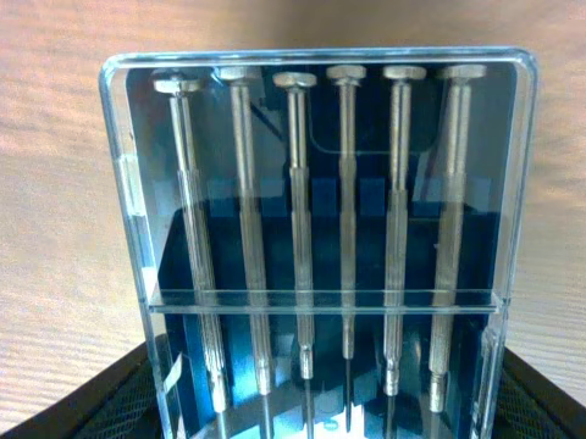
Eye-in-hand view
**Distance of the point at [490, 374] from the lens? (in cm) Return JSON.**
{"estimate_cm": 8.0}

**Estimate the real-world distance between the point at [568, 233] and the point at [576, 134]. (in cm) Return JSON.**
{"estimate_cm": 5.5}

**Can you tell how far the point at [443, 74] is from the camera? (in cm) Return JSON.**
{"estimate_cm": 7.4}

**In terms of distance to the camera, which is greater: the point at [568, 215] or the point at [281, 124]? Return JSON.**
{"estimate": "point at [568, 215]"}

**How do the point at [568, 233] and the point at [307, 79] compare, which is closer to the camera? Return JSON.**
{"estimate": "point at [307, 79]"}

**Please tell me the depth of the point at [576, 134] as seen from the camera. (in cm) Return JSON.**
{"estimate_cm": 20.0}

